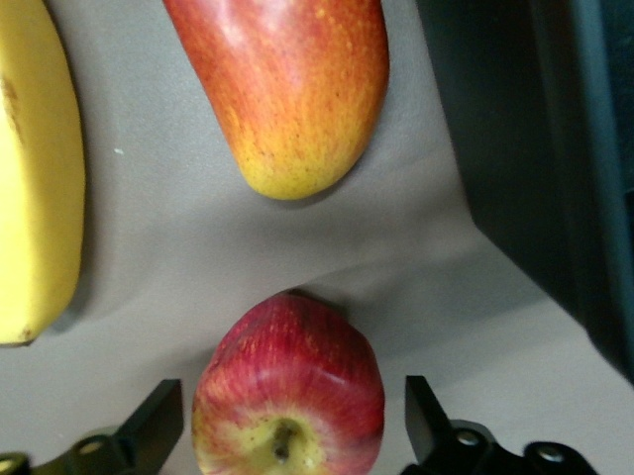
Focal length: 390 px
apple pixel: x=287, y=89
